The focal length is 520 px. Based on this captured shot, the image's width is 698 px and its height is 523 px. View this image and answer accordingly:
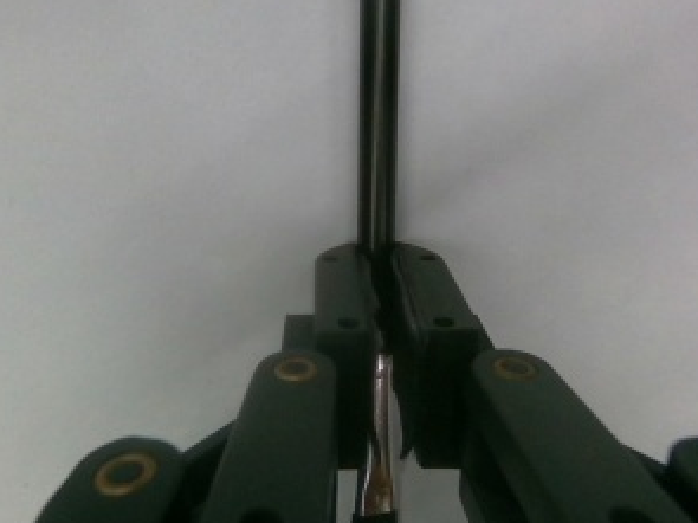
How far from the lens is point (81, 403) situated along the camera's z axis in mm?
112

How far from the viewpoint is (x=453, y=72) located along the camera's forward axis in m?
0.102

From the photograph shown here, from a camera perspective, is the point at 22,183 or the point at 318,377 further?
the point at 22,183

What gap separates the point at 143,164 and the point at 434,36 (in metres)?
0.064

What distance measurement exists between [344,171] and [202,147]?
2.9 cm

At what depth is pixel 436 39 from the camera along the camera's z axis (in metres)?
0.101

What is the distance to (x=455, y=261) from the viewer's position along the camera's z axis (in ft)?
0.358

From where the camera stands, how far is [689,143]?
10.6 centimetres

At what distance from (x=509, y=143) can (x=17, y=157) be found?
0.100m

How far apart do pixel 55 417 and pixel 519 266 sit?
10.7cm

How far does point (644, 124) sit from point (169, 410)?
0.385 ft

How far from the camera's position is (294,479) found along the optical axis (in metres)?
0.053

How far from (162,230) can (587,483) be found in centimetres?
8.7

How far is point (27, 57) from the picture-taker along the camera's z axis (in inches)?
3.86

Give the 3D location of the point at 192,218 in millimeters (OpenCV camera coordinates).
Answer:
(-32, -9, 105)

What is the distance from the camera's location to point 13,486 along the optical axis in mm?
115

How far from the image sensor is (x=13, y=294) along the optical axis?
0.107m

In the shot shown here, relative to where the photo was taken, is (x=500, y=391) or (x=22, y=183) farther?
(x=22, y=183)

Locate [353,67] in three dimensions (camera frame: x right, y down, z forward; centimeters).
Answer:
(0.1, -3.8, 10.1)

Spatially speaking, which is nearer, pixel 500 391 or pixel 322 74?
pixel 500 391

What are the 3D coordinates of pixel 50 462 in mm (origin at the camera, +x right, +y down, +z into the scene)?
(-68, 46, 114)
